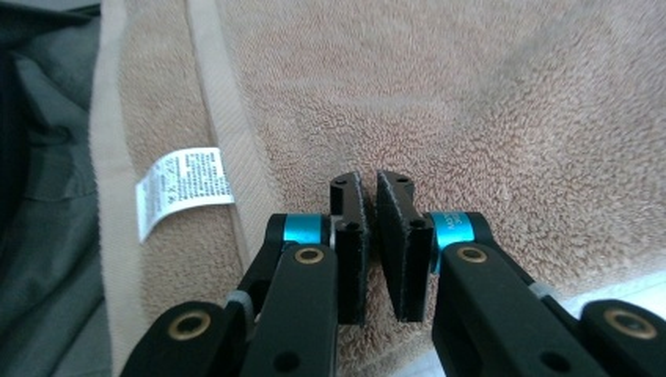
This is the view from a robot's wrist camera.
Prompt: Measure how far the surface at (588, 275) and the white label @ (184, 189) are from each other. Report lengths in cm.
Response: 15.3

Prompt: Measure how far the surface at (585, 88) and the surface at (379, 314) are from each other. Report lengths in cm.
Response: 15.1

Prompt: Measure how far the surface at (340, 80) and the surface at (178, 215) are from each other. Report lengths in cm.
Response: 9.8

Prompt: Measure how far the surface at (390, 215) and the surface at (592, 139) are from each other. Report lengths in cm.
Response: 12.1

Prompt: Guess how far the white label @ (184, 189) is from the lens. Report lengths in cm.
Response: 14.5

